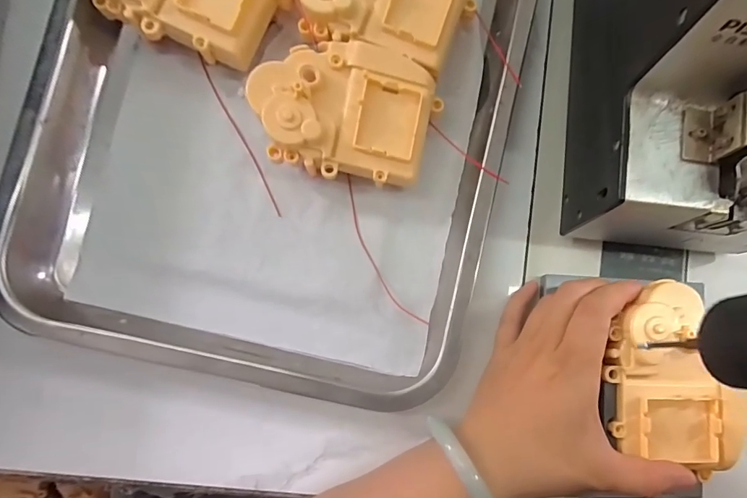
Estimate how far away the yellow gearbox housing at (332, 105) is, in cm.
24.8
